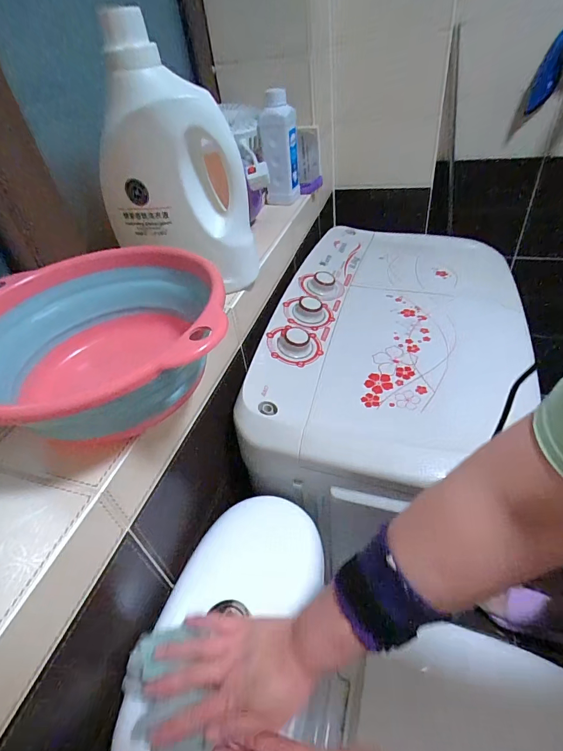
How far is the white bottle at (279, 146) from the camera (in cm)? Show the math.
Edge pixels: (275, 88), (283, 205)
Physical span ≈ 24.1 cm
Span in the image = √((283 - 275)² + (205 - 88)²) = 117 px
Focal length ≈ 390 px
Distance from the camera = focal length · physical span / span in the image = 390 · 24.1 / 117 = 80.3 cm
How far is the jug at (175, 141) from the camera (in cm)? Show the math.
Edge pixels: (99, 9), (250, 286)
Physical span ≈ 40.7 cm
Span in the image = √((250 - 99)² + (286 - 9)²) = 315 px
Distance from the camera = focal length · physical span / span in the image = 390 · 40.7 / 315 = 50.4 cm
